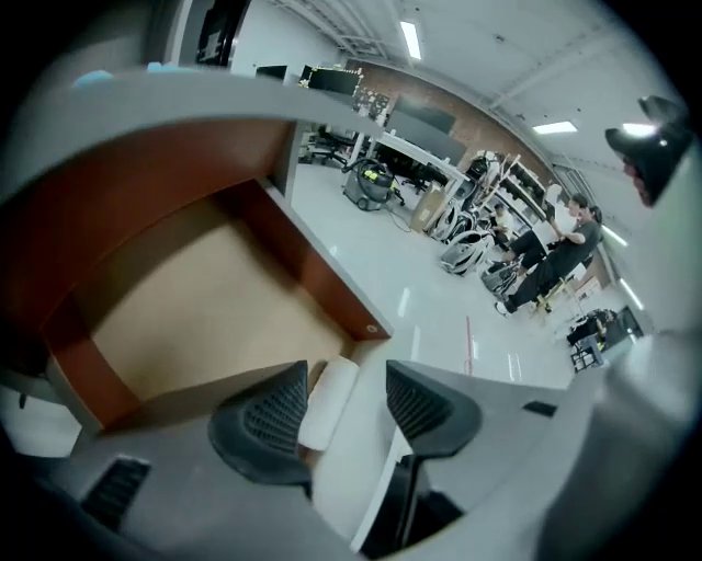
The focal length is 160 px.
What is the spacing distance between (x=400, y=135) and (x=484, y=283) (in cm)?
190.4

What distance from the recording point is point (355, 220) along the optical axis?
1.505m

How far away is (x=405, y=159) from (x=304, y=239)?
7.808 feet

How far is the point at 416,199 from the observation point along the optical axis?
270.7 cm

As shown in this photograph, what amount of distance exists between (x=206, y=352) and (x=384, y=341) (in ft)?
0.586

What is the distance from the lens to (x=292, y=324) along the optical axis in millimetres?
163

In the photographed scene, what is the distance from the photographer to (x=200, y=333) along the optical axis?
105 millimetres

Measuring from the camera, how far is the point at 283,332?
15.5 cm

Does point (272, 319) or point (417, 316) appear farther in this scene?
point (417, 316)

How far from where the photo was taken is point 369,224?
154.2cm

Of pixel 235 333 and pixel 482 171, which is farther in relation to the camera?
pixel 482 171

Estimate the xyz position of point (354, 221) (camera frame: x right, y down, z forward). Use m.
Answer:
(0.056, -0.553, 1.483)

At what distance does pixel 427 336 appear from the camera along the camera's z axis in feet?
3.086

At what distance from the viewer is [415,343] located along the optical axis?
16.0 centimetres

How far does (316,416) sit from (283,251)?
0.160 meters

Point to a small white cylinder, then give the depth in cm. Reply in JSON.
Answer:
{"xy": [330, 400], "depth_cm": 13.5}

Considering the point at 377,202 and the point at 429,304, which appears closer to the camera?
the point at 429,304

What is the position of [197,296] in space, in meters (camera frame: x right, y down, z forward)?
(-0.127, 0.013, 0.111)
